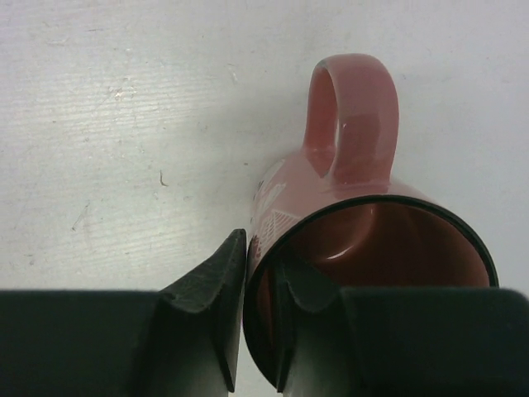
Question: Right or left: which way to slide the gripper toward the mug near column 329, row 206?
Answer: Right

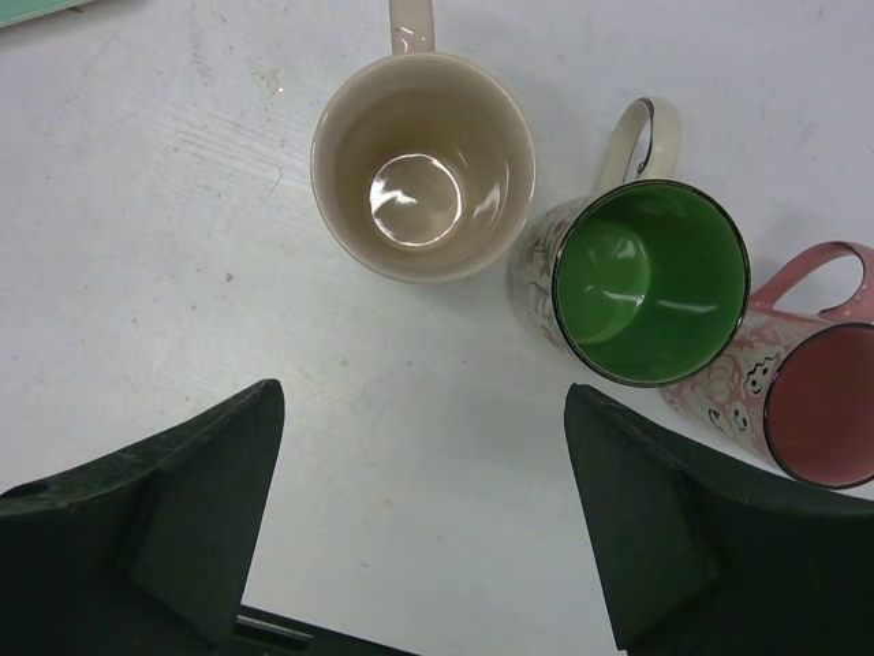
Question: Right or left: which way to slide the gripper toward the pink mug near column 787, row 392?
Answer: Right

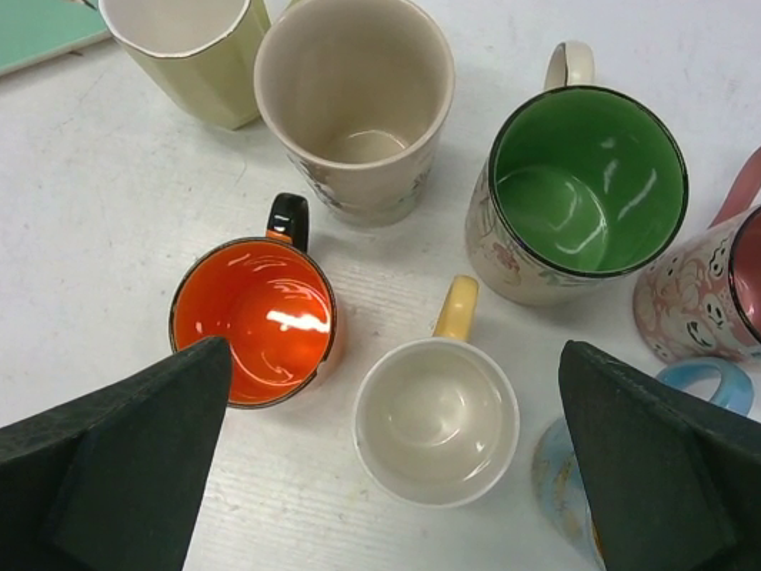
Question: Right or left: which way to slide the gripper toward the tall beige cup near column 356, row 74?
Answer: Left

